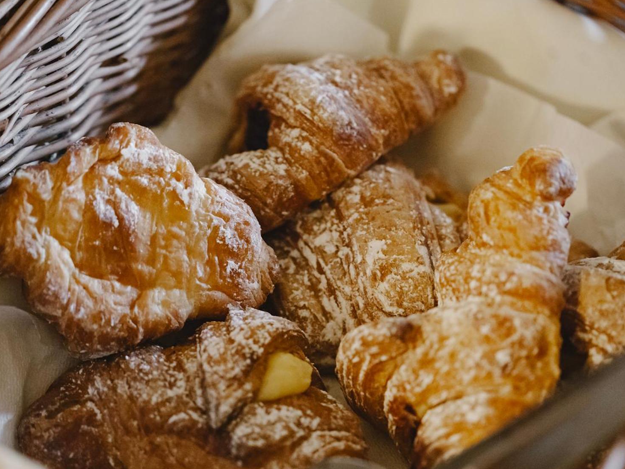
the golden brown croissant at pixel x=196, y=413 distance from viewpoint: 16 inches
